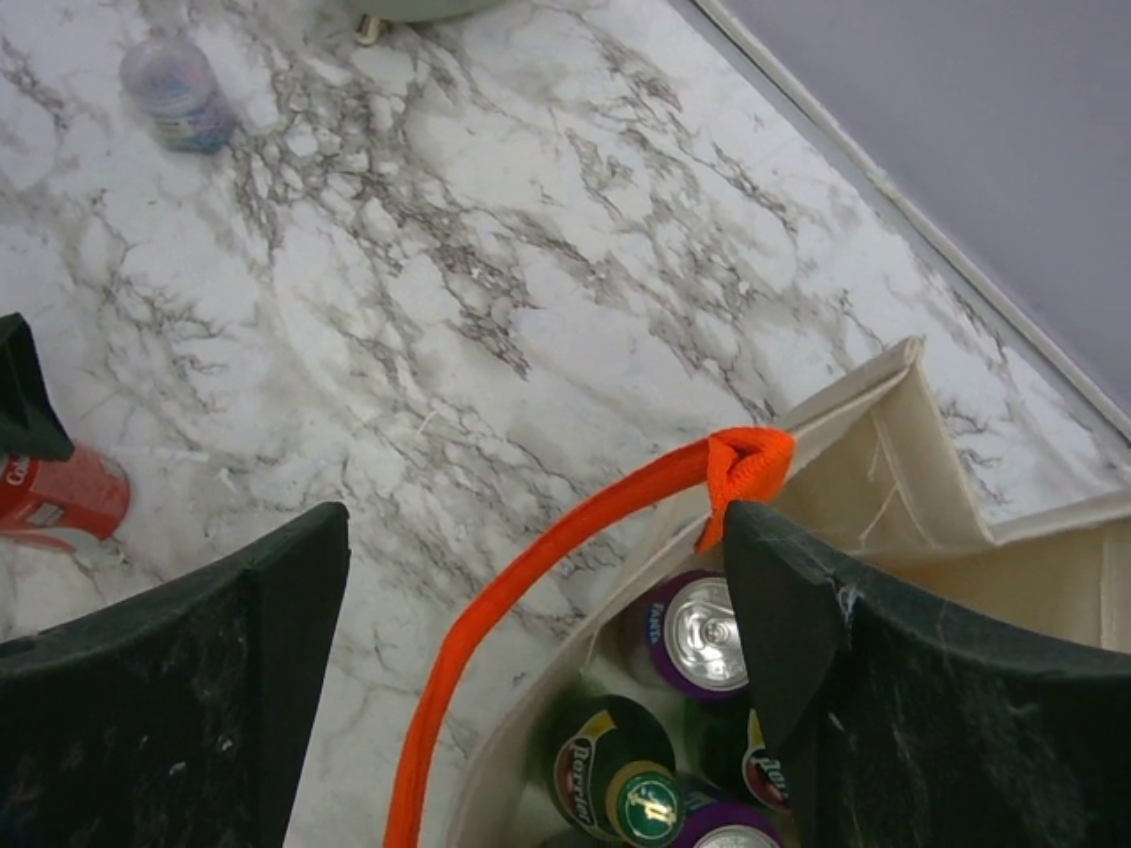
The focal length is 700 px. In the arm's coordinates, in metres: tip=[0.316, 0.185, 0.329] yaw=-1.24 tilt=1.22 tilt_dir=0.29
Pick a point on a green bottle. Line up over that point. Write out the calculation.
Green bottle: pixel (607, 760)
Spot straight below the gripper: (509, 598)
Offset right in the image ≈ 0.041 m
Offset up in the image ≈ -0.069 m
Image right, in the arm's axes = (cos(yaw), sin(yaw)) = (cos(-1.24), sin(-1.24)) = (0.325, -0.946)
Image up, in the arm's axes = (-sin(yaw), cos(yaw)) = (0.946, 0.325)
Move = offset right × image right + offset up × image up = 0.041 × (0.325, -0.946) + (-0.069) × (0.946, 0.325) = (-0.052, -0.061) m
New position = tip + move = (0.316, 0.185) + (-0.052, -0.061) = (0.264, 0.124) m
Distance to move = √((-0.052)² + (-0.061)²) = 0.080 m
Lined up before the move (within 0.02 m)? 0.080 ≥ 0.02, so no
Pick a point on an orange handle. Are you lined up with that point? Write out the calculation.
Orange handle: pixel (739, 463)
Spot straight below the gripper: (509, 598)
Offset right in the image ≈ 0.070 m
Offset up in the image ≈ 0.030 m
Image right, in the arm's axes = (cos(yaw), sin(yaw)) = (cos(-1.24), sin(-1.24)) = (0.325, -0.946)
Image up, in the arm's axes = (-sin(yaw), cos(yaw)) = (0.946, 0.325)
Move = offset right × image right + offset up × image up = 0.070 × (0.325, -0.946) + 0.030 × (0.946, 0.325) = (0.051, -0.056) m
New position = tip + move = (0.316, 0.185) + (0.051, -0.056) = (0.367, 0.129) m
Distance to move = √(0.051² + (-0.056)²) = 0.076 m
Lined up (within 0.02 m)? 0.076 ≥ 0.02, so no
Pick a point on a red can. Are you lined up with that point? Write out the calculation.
Red can: pixel (68, 504)
Spot straight below the gripper: (509, 598)
Offset right in the image ≈ -0.245 m
Offset up in the image ≈ 0.059 m
Image right, in the arm's axes = (cos(yaw), sin(yaw)) = (cos(-1.24), sin(-1.24)) = (0.325, -0.946)
Image up, in the arm's axes = (-sin(yaw), cos(yaw)) = (0.946, 0.325)
Move = offset right × image right + offset up × image up = -0.245 × (0.325, -0.946) + 0.059 × (0.946, 0.325) = (-0.024, 0.251) m
New position = tip + move = (0.316, 0.185) + (-0.024, 0.251) = (0.292, 0.436) m
Distance to move = √((-0.024)² + 0.251²) = 0.252 m
Lined up (within 0.02 m)? 0.252 ≥ 0.02, so no
